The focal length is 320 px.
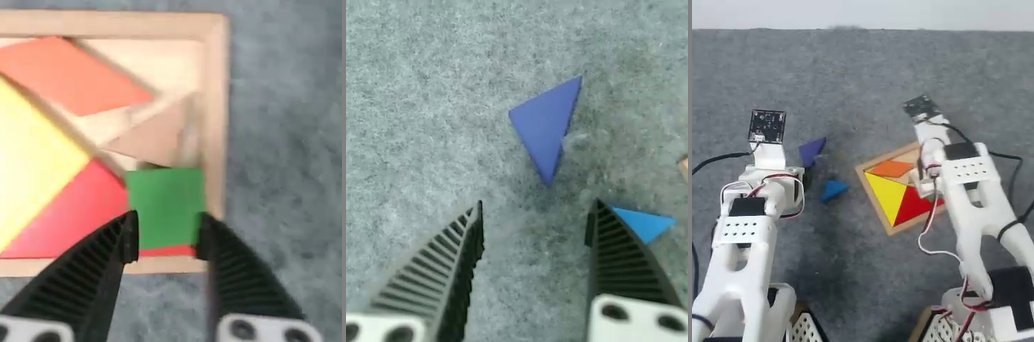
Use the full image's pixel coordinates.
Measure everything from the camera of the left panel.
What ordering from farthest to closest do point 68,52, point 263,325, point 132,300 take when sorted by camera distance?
1. point 132,300
2. point 68,52
3. point 263,325

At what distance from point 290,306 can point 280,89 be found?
0.105m

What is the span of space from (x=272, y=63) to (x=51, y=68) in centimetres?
10.0

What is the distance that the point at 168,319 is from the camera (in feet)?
0.573

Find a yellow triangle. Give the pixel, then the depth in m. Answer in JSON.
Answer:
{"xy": [11, 150], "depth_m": 0.143}

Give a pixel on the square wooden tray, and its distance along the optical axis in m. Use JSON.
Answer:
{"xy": [214, 108], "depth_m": 0.152}

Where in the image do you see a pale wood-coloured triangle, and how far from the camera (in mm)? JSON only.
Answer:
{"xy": [154, 140], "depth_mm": 153}

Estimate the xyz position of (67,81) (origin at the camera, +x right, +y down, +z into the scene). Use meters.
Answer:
(-0.046, -0.040, 0.141)

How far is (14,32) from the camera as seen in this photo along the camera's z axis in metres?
0.137

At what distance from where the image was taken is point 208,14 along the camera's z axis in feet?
0.474

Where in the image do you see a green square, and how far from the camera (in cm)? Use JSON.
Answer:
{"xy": [164, 204], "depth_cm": 14.0}

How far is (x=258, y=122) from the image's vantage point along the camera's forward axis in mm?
157

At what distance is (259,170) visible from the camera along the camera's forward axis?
163 millimetres

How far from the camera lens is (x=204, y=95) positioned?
5.95 inches

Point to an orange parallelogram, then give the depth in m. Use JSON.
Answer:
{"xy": [64, 75], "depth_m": 0.141}

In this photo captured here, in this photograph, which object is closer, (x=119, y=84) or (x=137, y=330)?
(x=119, y=84)

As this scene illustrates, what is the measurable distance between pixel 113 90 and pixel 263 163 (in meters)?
0.081

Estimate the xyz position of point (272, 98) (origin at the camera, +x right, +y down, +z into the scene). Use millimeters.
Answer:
(48, -35, 155)

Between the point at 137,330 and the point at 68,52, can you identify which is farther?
the point at 137,330

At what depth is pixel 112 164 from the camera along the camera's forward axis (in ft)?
0.503

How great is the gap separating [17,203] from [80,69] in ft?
0.223

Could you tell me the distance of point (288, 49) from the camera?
0.151 meters

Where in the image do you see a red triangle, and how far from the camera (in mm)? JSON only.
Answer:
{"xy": [64, 217], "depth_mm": 151}
